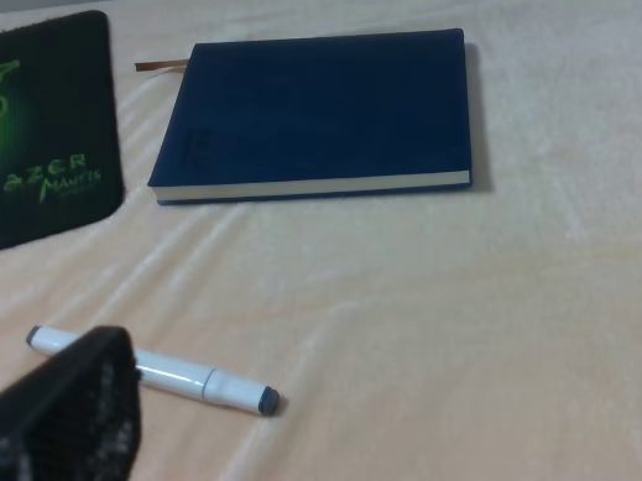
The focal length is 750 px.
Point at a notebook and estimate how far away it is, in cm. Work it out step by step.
Location: (348, 115)
Edges: (169, 125), (466, 108)
Size in the image = sqrt((466 - 169)^2 + (125 - 108)^2) = 297 px
True size: about 20.8 cm
Depth = focal length * true size / size in the image = 750 * 20.8 / 297 = 52.5 cm
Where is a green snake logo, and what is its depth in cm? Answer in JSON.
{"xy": [6, 67], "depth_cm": 61.9}
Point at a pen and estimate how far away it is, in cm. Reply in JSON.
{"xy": [202, 382], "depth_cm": 39.2}
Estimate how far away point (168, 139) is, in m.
0.520
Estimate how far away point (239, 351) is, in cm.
41.7
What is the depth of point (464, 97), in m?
0.524
